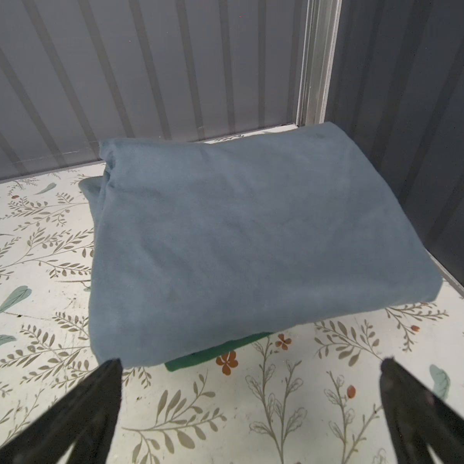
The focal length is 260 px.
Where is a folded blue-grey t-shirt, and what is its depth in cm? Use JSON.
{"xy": [246, 241], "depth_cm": 19.9}
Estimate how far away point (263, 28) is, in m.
0.386
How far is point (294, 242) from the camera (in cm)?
19.9
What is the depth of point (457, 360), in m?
0.194
